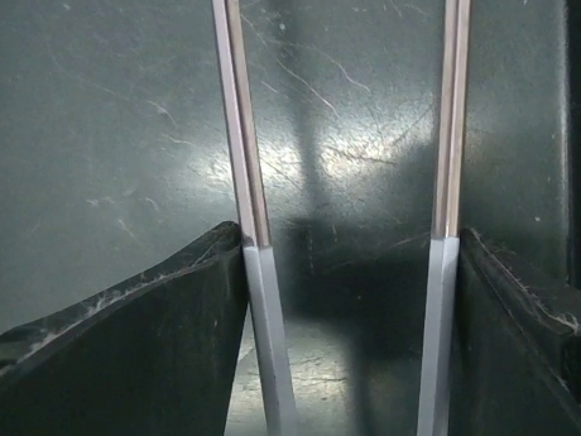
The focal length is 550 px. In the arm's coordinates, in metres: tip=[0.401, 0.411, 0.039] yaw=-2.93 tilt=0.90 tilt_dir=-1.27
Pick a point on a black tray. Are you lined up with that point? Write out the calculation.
Black tray: at (42, 169)
Where the gripper would land if it went straight down: (360, 231)
Gap right in the picture ≈ -0.111 m
Gap up in the picture ≈ 0.019 m
Picture right, in the arm's axes = (cos(yaw), sin(yaw)) = (cos(-2.93), sin(-2.93)) = (-0.978, -0.210)
Picture up, in the arm's axes = (-sin(yaw), cos(yaw)) = (0.210, -0.978)
Move = gap right × picture right + gap up × picture up = -0.111 × (-0.978, -0.210) + 0.019 × (0.210, -0.978) = (0.113, 0.005) m
Goal = tip + move = (0.401, 0.411) + (0.113, 0.005) = (0.514, 0.416) m
Distance to move = √(0.113² + 0.005²) = 0.113 m
Lined up (within 0.02 m)? 0.113 ≥ 0.02, so no
